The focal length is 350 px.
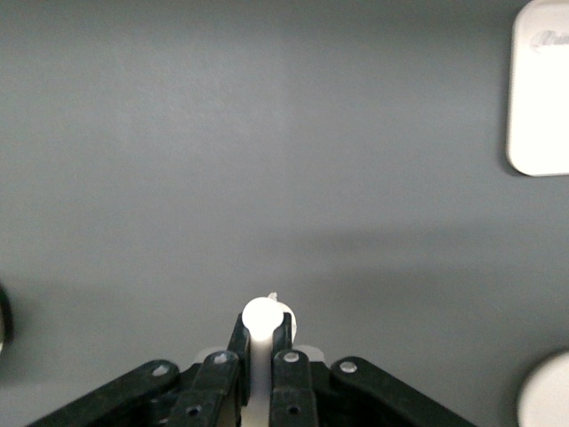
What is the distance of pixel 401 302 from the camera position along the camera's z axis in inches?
19.54

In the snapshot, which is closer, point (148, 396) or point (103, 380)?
point (148, 396)

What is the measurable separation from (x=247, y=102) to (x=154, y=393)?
39.9 centimetres

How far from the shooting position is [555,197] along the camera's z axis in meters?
0.476

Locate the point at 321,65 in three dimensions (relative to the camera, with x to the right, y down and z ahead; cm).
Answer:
(4.4, -19.6, 44.2)

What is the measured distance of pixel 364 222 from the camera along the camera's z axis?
47.6 centimetres

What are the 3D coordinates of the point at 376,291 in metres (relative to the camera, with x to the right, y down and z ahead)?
(0.128, 0.106, 0.492)

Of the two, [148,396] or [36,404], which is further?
[36,404]

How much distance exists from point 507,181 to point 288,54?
34.3 centimetres

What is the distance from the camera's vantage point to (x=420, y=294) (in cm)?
49.5

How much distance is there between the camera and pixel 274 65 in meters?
0.440

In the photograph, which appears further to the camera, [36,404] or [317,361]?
[36,404]

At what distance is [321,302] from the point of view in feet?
1.618

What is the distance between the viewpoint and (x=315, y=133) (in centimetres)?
45.5

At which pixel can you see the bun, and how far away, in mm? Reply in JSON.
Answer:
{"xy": [291, 321], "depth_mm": 153}

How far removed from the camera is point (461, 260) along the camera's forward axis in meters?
0.488

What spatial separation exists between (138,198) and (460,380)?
541 millimetres

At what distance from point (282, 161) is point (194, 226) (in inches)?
5.87
